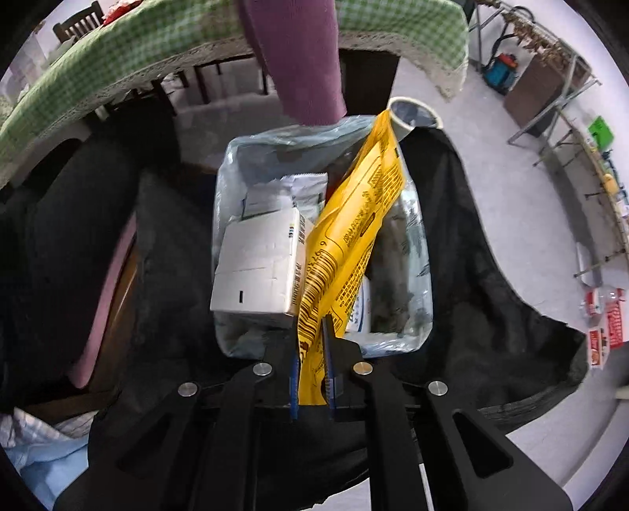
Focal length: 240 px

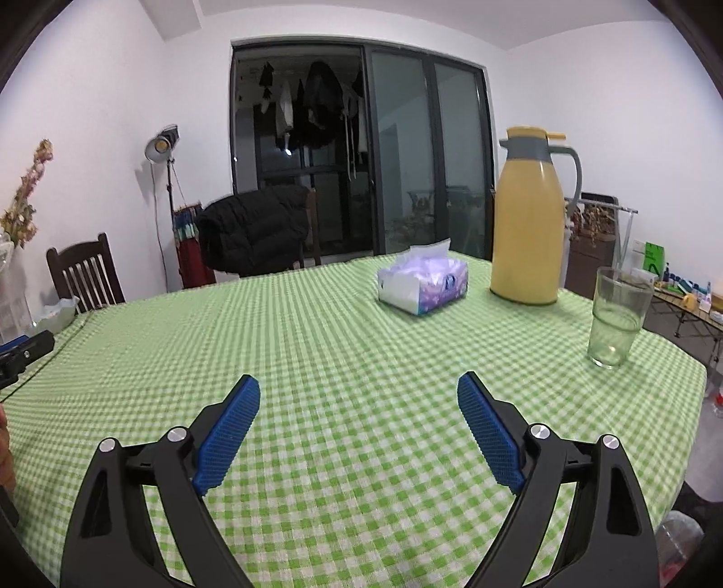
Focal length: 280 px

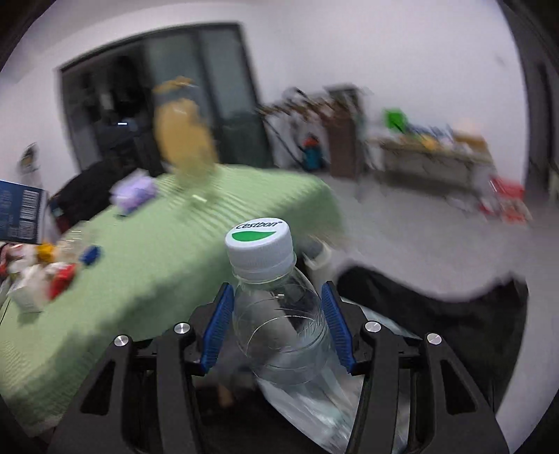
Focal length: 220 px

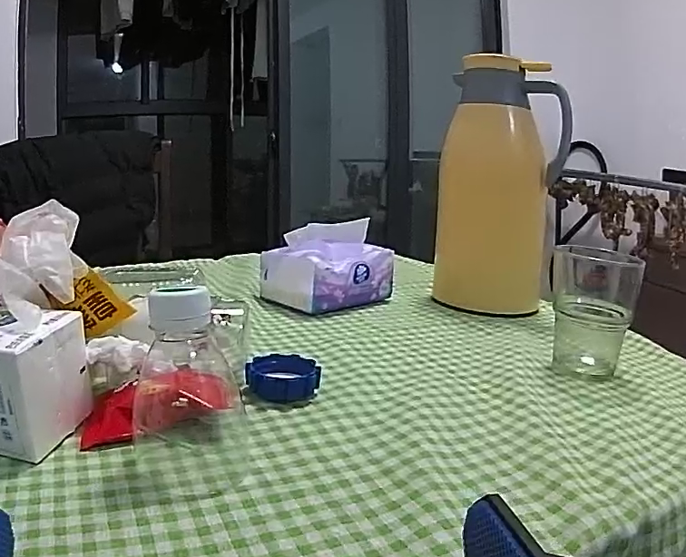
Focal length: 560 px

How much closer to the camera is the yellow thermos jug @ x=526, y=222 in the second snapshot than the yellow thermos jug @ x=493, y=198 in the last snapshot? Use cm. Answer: 24.2
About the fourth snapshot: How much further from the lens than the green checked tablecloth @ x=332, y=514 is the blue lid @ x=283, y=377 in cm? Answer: 14.4
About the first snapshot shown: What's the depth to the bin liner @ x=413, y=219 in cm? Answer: 21.3
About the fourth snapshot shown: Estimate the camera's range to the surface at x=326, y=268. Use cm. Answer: 59.2
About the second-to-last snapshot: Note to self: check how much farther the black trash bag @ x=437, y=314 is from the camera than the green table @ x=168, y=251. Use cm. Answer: 7.3
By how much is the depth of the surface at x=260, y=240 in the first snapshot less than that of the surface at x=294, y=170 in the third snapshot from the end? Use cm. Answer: 307.0
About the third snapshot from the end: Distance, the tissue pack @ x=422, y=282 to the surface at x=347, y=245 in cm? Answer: 335.0
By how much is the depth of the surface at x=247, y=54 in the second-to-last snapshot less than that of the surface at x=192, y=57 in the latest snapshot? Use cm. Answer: 139.6
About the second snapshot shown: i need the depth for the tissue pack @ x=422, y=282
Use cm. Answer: 39.1
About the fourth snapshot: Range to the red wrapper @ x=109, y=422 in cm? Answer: 30.4
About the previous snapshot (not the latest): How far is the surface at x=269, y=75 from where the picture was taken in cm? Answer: 231.0
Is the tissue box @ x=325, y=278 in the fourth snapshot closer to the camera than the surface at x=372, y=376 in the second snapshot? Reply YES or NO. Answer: NO.
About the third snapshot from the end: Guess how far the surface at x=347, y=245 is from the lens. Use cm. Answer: 365.6
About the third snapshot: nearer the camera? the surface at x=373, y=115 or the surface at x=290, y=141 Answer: surface at x=373, y=115
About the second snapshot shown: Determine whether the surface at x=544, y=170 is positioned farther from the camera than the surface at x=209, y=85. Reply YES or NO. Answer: NO.
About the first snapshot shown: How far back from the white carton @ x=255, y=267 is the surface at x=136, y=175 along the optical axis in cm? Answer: 9.5
